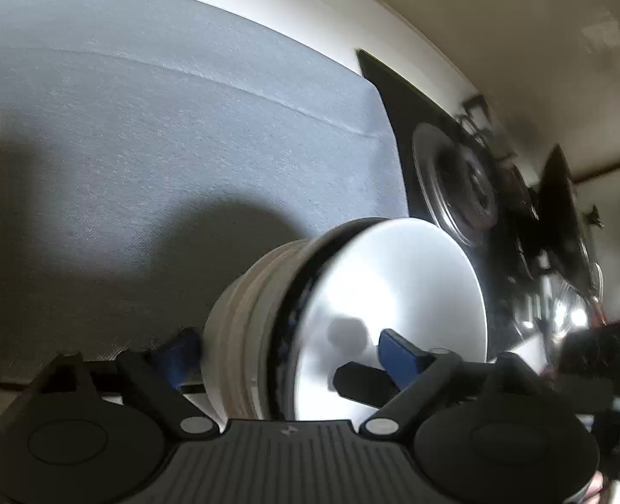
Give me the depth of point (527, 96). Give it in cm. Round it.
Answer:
52
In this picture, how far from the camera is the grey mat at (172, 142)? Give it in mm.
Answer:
177
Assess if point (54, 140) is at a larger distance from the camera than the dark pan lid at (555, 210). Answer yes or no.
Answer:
no
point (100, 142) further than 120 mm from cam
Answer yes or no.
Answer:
yes
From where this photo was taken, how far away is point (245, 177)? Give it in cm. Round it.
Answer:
20
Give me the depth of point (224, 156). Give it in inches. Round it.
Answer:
8
